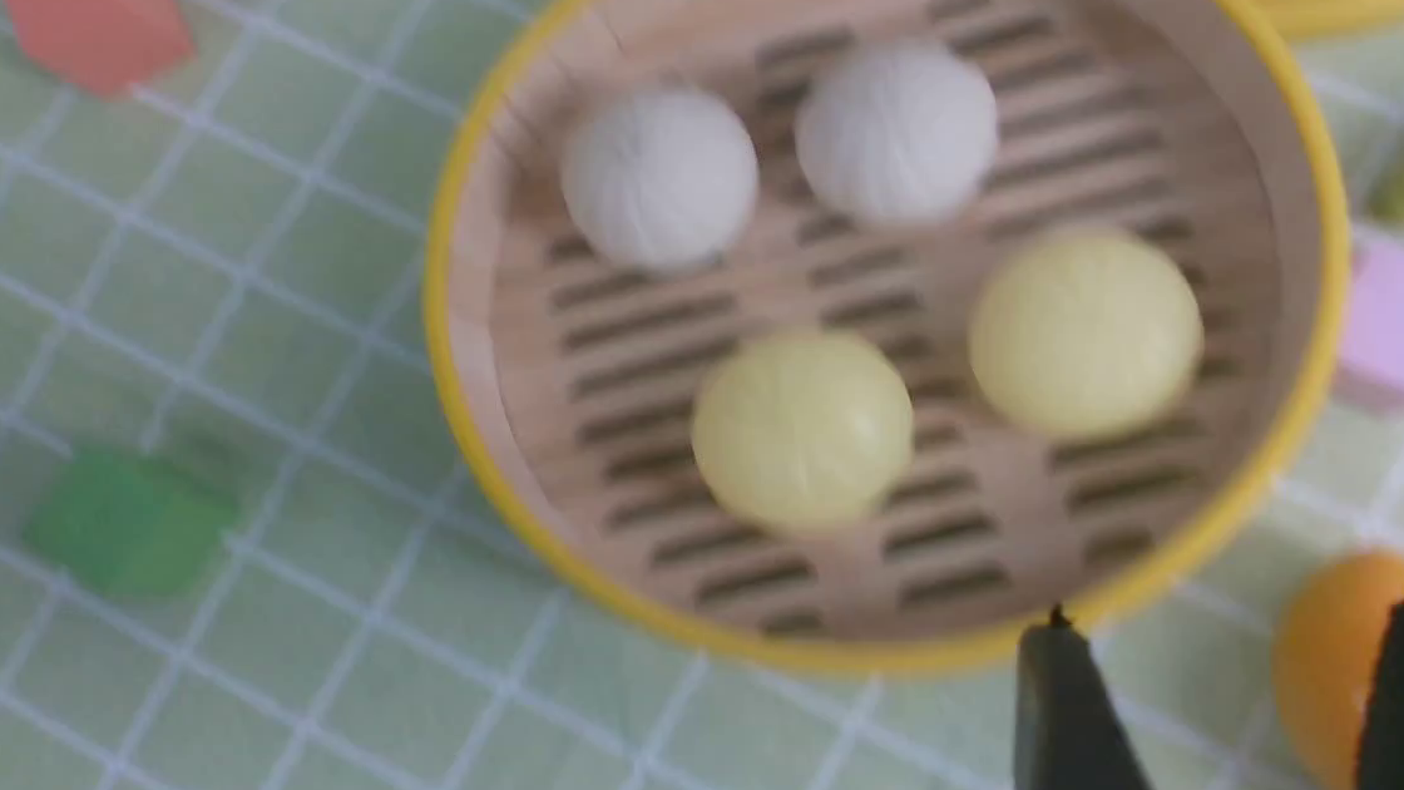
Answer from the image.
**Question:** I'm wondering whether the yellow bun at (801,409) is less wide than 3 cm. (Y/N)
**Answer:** N

